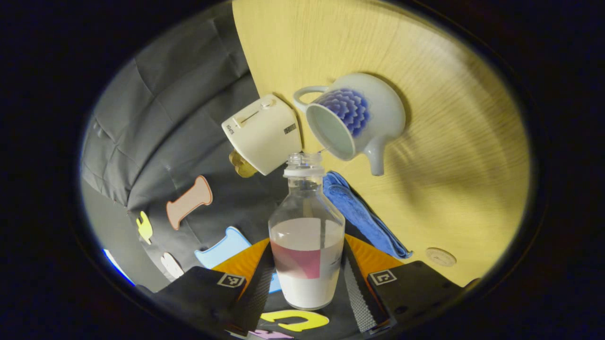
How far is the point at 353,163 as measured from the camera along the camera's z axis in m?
0.302

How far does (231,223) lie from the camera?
48.4cm

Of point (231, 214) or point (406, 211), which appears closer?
point (406, 211)

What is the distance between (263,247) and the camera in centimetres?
11.4

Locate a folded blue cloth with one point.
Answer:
[362, 214]

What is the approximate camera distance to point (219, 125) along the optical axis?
54.1 cm

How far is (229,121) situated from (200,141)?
14.36 inches

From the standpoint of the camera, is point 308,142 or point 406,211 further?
point 308,142

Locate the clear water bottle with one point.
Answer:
[306, 222]

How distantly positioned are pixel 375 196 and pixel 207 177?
1.925ft

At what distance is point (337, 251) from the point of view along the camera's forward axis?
0.103 meters

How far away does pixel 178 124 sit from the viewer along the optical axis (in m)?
0.453

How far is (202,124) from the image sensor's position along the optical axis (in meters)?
0.516

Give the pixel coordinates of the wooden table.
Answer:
[453,141]

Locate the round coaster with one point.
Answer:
(440, 257)

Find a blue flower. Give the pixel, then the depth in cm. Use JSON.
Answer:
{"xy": [355, 117], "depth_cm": 9.0}

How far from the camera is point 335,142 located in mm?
133

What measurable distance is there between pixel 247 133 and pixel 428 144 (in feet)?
1.026

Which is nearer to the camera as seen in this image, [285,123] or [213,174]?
[285,123]

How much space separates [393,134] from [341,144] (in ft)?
0.152

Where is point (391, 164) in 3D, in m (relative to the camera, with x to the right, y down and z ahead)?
(0.129, -0.014, 0.193)

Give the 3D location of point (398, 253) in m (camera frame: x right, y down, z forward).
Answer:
(0.258, 0.248, 0.292)
